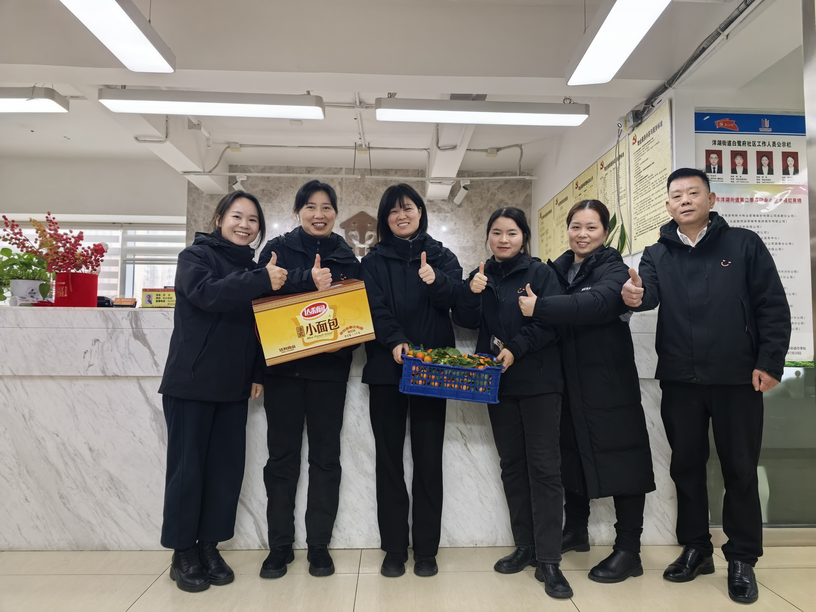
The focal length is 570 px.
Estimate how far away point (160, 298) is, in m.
2.71
